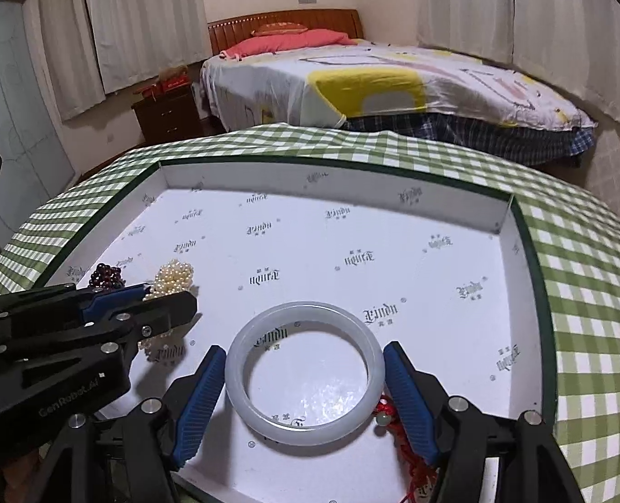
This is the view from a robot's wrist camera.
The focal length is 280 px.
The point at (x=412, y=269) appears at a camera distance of 163 millimeters.
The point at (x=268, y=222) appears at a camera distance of 208 millimeters.
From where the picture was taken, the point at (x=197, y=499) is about 76 millimeters away.
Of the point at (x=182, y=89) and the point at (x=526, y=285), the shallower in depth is the point at (x=526, y=285).
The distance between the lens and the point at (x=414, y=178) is 185 millimeters.
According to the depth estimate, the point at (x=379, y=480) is 83 millimeters from the camera.
